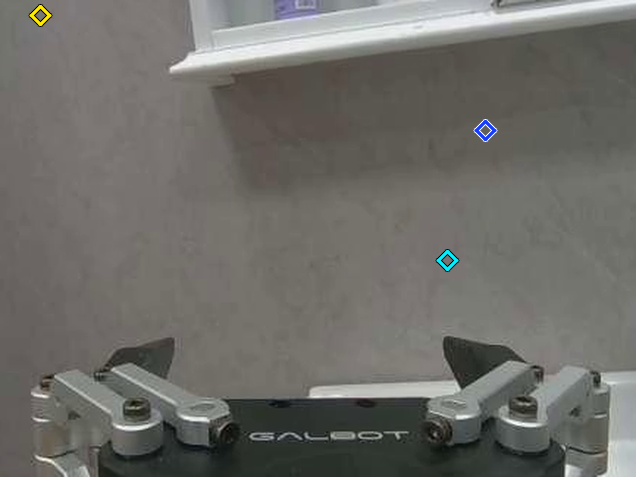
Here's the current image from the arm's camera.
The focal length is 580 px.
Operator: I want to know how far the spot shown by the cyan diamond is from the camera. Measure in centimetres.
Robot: 64.3
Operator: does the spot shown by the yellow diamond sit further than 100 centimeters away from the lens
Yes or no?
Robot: no
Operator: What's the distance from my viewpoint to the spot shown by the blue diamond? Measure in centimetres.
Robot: 60.3
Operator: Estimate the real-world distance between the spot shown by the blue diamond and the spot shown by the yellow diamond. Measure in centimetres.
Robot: 50.3
